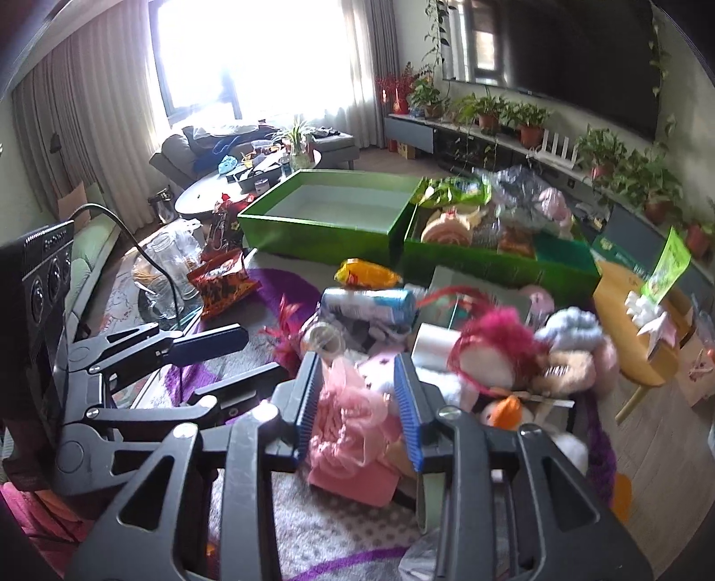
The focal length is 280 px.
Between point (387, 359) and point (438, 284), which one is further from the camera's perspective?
point (438, 284)

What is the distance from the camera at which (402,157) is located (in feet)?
7.601

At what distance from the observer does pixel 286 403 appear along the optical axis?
8.2cm

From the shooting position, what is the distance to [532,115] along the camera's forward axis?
104.5cm

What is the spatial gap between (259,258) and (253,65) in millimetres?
2454

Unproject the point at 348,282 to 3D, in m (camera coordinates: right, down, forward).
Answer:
(-0.012, -0.011, 0.317)

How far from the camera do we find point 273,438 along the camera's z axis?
0.067 meters

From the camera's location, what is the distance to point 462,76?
145.6 cm

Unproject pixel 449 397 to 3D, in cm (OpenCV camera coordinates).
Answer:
(6.3, 7.4, 17.6)

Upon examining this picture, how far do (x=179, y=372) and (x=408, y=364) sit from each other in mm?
321

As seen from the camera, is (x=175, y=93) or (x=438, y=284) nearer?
(x=438, y=284)

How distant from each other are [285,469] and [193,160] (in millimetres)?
1849

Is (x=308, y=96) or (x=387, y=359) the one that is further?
(x=308, y=96)

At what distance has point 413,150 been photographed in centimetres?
219.1

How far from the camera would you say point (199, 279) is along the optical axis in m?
0.372

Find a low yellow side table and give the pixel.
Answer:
(620, 322)

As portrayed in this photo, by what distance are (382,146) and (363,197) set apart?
2.417 meters

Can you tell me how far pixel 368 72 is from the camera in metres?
1.984
